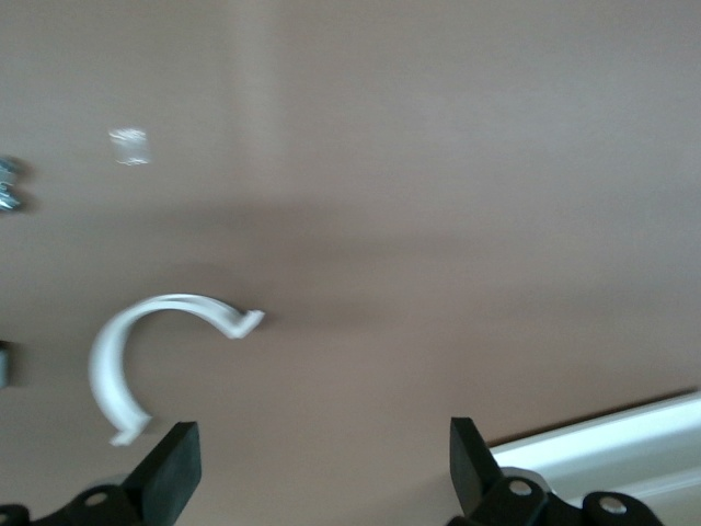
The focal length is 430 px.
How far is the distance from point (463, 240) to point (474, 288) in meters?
0.050

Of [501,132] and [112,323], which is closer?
[501,132]

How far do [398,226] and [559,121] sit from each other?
171 millimetres

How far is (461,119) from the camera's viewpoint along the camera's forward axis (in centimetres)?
37.7

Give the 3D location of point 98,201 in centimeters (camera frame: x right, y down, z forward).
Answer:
(-23.8, -6.2, 39.2)

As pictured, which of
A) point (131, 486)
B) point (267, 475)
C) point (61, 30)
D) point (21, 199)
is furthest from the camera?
point (267, 475)

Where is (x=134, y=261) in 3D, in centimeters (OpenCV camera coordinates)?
(-21.1, -0.6, 40.5)

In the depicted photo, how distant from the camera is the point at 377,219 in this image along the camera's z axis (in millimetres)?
398

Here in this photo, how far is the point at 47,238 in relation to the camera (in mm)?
400

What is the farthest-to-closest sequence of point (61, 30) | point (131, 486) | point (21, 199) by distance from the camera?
point (21, 199) → point (61, 30) → point (131, 486)

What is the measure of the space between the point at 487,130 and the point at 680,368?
318 mm

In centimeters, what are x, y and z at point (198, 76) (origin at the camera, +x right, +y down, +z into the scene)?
(-13.5, -16.7, 36.7)

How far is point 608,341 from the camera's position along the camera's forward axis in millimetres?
427

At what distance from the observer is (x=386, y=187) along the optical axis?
391 millimetres

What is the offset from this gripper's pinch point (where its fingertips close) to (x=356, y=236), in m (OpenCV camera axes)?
(0.013, -0.092, 0.237)

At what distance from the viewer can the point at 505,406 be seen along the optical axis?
1.457 feet

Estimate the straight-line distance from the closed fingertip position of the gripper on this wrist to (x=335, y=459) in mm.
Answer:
329

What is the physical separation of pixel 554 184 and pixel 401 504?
376 mm

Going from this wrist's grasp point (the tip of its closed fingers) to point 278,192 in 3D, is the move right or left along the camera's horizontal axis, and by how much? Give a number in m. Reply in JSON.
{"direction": "left", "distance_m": 0.059}

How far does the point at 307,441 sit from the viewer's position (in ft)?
1.486

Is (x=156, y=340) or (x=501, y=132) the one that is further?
(x=156, y=340)

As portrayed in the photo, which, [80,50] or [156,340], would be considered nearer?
[80,50]

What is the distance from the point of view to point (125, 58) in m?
0.364

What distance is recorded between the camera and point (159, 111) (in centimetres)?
37.4

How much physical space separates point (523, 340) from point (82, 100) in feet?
1.539

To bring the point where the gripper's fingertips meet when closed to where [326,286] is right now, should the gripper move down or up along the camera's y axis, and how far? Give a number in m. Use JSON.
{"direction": "up", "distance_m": 0.044}

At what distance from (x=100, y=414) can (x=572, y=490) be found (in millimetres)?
501
